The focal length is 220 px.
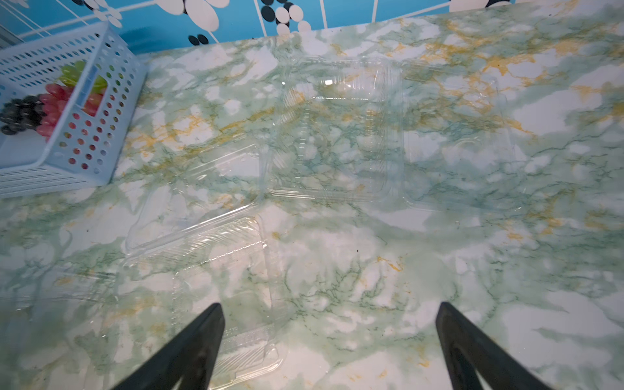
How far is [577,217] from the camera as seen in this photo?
8.49 inches

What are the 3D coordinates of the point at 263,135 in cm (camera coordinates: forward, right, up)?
(32.1, -9.0, 7.6)

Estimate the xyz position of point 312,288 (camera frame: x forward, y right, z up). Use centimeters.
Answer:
(23.5, -1.2, -9.8)

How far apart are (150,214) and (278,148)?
0.664 ft

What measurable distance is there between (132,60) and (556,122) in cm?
64.0

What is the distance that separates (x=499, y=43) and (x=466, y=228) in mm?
260

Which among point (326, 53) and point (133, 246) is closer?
point (133, 246)

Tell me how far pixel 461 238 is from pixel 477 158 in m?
0.092

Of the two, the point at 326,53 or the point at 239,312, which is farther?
the point at 326,53

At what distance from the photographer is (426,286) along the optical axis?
8.56 inches

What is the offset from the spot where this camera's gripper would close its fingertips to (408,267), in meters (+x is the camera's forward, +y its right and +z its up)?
(0.131, 0.087, -0.023)

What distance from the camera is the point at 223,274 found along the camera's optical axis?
0.849 feet

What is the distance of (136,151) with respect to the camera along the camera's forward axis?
0.357 meters

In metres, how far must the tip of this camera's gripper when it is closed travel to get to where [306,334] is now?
0.153

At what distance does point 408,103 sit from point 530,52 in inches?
6.76

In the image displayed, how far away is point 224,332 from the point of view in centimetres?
23.6

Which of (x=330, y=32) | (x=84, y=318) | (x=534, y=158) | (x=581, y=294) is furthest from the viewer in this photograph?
(x=330, y=32)

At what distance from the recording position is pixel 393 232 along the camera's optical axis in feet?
0.790

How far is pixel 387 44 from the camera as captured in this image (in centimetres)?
34.1

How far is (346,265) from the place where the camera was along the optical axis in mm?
238

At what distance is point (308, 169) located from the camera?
11.34 inches

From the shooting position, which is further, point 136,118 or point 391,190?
point 136,118

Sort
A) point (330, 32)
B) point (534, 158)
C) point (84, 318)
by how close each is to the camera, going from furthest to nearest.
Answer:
point (330, 32), point (84, 318), point (534, 158)

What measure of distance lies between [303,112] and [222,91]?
15.8 centimetres

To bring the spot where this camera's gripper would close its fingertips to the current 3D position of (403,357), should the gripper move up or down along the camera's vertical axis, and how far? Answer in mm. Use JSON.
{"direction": "down", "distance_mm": 93}

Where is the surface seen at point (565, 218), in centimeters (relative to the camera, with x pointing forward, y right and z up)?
(21.7, 24.1, -2.6)

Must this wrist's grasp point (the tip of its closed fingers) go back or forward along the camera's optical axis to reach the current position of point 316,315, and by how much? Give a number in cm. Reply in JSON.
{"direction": "forward", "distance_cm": 13.0}
